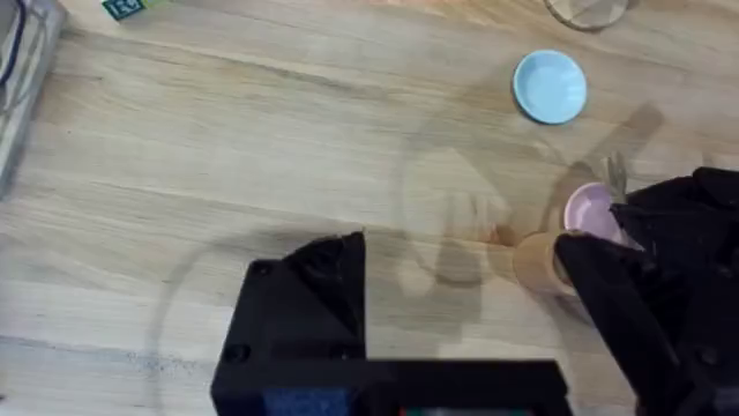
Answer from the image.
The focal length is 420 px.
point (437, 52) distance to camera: 43.4 cm.
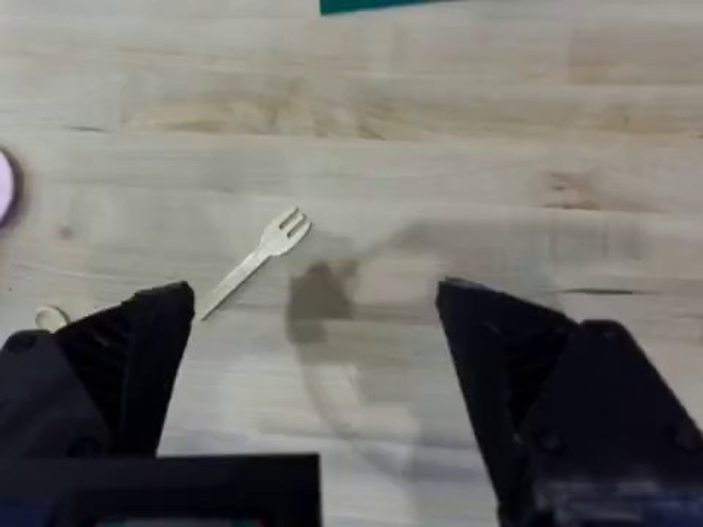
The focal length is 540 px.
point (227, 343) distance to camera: 40.4 cm.
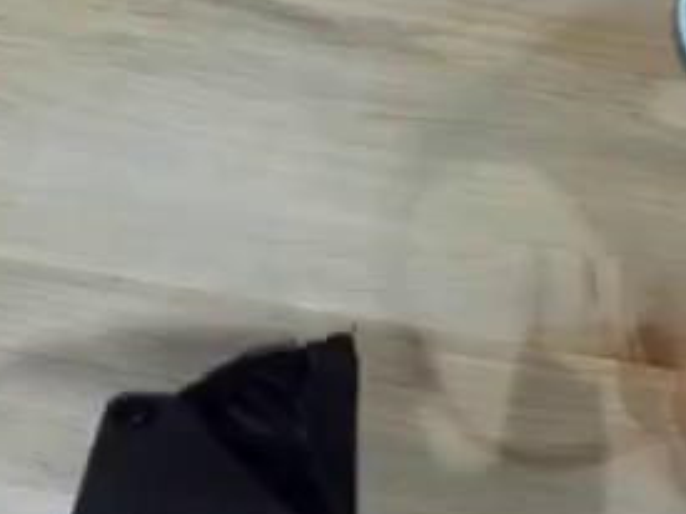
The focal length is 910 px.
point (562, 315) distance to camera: 41.1 cm.
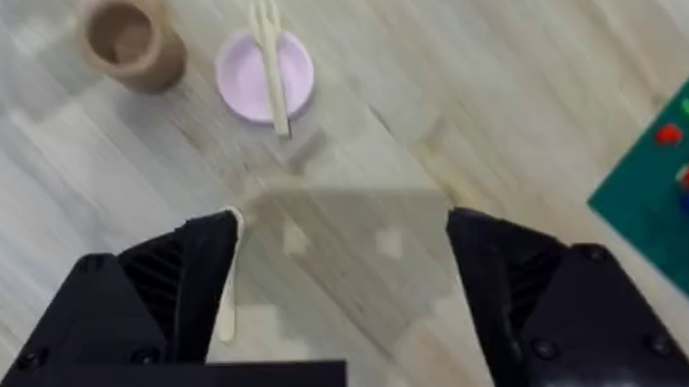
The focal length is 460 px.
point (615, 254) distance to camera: 42.9 cm.
